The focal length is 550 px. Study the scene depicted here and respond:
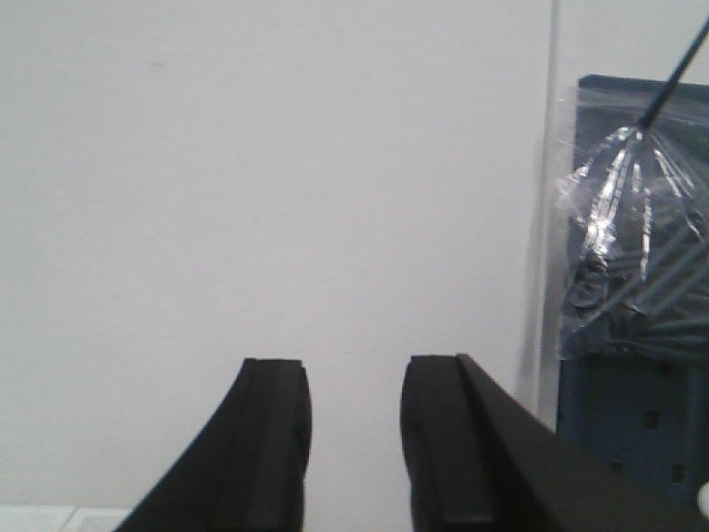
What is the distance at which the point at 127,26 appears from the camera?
1.778 feet

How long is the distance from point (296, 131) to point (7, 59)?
28.2 cm

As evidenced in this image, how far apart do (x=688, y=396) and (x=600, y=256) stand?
0.187 m

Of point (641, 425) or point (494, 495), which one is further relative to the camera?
point (641, 425)

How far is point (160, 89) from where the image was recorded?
21.60 inches

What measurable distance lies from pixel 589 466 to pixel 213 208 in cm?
52.0

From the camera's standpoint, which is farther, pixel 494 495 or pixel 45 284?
pixel 45 284

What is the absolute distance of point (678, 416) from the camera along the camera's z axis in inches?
22.54

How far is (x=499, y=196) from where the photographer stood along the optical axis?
1.930 ft

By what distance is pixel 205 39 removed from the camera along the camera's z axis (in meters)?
0.551

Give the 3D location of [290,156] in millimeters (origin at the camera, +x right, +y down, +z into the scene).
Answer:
(-67, -96, 566)

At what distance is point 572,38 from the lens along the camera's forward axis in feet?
1.913

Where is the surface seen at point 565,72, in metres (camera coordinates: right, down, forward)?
(0.219, -0.187, 0.583)

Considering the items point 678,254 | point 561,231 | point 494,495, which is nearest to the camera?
point 494,495

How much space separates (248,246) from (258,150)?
99 mm

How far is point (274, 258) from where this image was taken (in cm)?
56.7

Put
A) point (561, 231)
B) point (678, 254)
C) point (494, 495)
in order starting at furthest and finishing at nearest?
point (561, 231)
point (678, 254)
point (494, 495)

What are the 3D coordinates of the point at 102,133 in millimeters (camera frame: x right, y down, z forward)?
(-249, -115, 544)

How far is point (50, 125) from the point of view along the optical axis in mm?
538

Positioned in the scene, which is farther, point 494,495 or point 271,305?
point 271,305

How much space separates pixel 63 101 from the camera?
0.538 metres

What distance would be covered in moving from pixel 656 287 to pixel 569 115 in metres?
0.193

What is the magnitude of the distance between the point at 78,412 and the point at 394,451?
0.324 m
